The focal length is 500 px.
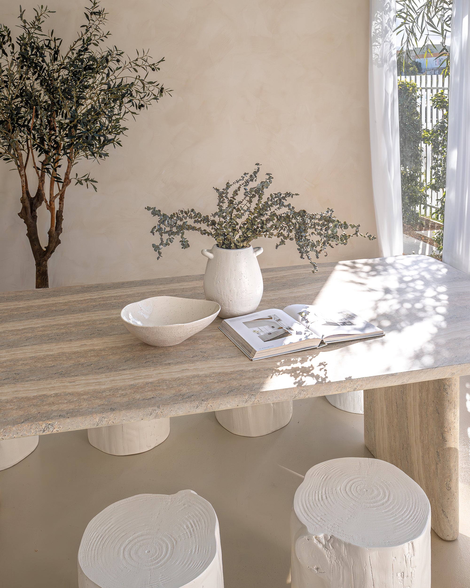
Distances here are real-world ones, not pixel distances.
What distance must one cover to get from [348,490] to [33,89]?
2.50m

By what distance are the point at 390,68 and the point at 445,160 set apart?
30.8 inches

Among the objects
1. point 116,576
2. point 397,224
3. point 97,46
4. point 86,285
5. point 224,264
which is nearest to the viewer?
point 116,576

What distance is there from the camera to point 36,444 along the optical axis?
2207 millimetres

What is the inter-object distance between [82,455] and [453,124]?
107 inches

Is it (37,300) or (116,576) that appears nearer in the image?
(116,576)

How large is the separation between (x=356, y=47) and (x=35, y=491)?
3.45 meters

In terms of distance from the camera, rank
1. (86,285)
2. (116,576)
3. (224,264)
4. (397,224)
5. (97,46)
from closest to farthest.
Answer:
(116,576) < (224,264) < (86,285) < (97,46) < (397,224)

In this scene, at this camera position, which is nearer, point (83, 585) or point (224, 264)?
point (83, 585)

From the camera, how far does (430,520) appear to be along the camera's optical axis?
1.26 meters

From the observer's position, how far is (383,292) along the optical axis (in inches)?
71.0

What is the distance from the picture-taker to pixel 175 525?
1214mm

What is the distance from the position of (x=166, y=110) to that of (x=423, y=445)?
8.95 feet

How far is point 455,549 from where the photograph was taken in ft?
5.26

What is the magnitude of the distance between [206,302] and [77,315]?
1.50 ft

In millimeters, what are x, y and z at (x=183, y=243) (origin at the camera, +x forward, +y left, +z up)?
(1483, 153, 149)

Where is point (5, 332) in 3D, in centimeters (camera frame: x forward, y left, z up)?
(157, 72, -12)

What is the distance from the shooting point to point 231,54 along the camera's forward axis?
3.43 m

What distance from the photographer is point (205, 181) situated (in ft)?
11.8

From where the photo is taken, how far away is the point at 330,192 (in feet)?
12.6

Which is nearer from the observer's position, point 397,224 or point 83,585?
point 83,585

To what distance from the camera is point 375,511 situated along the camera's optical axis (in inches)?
49.2

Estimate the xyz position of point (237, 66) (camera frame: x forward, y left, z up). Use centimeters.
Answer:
(345, -2, 157)
